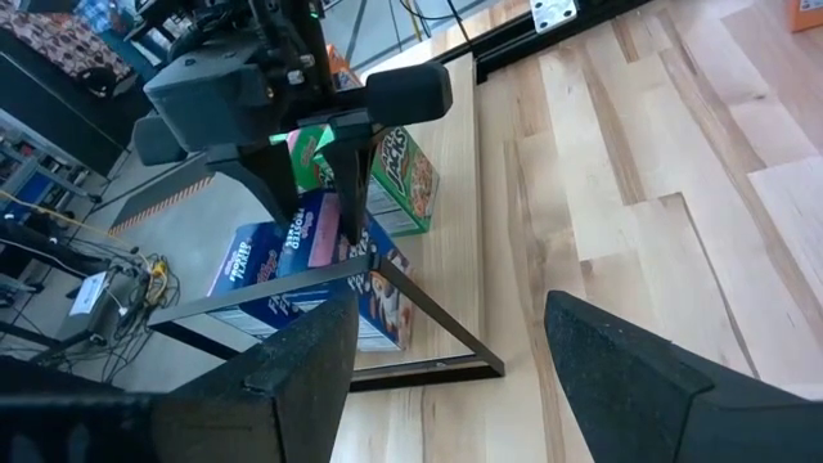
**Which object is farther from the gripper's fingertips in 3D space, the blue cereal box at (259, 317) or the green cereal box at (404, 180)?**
the green cereal box

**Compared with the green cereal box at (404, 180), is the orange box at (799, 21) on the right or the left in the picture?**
right

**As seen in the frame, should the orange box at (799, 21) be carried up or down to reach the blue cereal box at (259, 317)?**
down

